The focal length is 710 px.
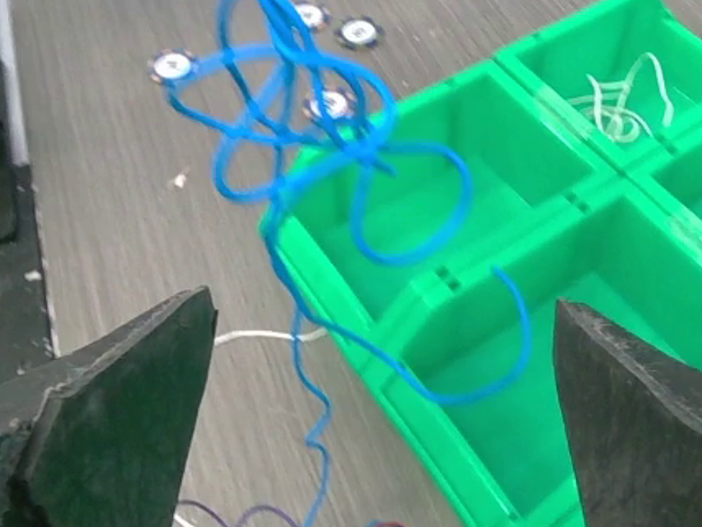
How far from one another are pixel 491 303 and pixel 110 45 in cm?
40.8

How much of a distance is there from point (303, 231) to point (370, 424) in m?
0.12

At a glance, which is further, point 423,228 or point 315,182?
point 423,228

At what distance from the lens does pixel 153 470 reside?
118 millimetres

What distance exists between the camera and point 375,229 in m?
0.47

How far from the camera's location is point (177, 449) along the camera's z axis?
0.13 meters

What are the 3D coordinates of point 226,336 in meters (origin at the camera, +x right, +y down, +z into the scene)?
(-0.075, 0.044, 0.442)

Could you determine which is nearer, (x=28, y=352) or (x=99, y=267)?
(x=28, y=352)

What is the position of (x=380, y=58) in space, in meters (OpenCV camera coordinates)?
(0.025, -0.168, 0.571)

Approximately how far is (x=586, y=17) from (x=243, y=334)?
312mm

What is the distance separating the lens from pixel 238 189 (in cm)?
50.7

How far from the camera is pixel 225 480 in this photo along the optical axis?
396 mm

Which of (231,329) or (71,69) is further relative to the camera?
(71,69)

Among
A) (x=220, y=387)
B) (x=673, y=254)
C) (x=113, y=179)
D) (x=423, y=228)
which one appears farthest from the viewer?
(x=113, y=179)

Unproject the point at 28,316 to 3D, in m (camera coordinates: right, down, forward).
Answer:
(-0.203, 0.033, 0.460)

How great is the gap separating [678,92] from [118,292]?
433mm

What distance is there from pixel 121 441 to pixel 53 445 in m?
0.02

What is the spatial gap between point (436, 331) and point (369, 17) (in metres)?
0.34

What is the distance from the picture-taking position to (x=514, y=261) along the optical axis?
367mm

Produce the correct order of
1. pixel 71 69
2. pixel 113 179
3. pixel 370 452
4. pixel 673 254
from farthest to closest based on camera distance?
pixel 71 69
pixel 113 179
pixel 370 452
pixel 673 254

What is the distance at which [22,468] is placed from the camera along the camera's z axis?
0.08 metres

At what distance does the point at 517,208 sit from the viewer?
0.48 m

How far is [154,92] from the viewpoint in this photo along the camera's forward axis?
567 mm
